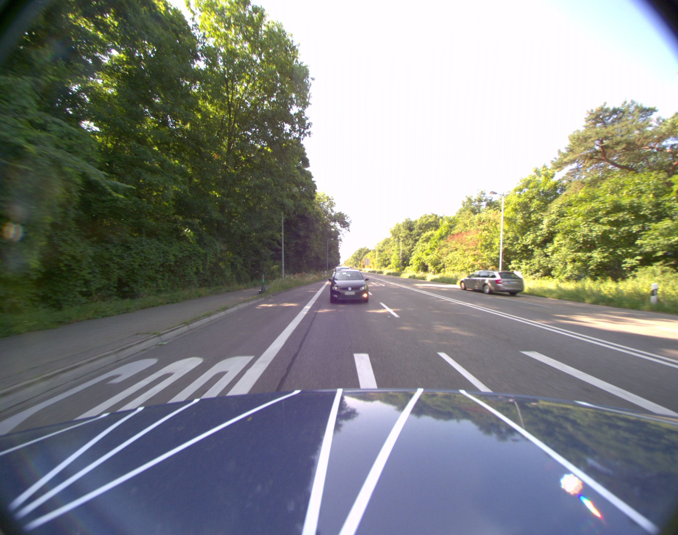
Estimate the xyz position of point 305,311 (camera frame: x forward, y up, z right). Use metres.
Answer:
(9.14, -1.59, -1.34)

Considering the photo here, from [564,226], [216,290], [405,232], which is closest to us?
[216,290]

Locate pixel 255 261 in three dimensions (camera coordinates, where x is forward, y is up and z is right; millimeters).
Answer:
(21903, 831, -7837)

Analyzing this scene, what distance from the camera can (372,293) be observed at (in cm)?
1460

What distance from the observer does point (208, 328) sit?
6.98 m

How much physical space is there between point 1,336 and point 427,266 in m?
48.9

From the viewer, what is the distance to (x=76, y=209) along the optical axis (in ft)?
22.9

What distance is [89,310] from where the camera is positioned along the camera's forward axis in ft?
23.4

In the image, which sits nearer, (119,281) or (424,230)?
(119,281)

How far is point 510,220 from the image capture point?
23368 mm

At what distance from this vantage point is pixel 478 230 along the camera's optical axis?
29.2 meters

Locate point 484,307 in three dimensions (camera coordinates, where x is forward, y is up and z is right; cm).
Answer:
(944, -148, 571)

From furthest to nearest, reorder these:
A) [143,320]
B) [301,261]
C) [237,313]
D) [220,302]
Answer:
1. [301,261]
2. [220,302]
3. [237,313]
4. [143,320]

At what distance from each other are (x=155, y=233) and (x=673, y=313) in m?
21.5

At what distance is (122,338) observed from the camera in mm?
5452

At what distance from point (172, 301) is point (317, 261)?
126ft

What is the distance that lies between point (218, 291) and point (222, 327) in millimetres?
7682

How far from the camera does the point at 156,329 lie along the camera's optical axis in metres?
6.29

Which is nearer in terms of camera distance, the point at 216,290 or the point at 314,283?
the point at 216,290

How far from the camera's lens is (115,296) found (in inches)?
381

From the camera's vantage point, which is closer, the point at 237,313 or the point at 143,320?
the point at 143,320

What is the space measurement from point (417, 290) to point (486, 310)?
7.44 m

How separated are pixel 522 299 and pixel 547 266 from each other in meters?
10.4
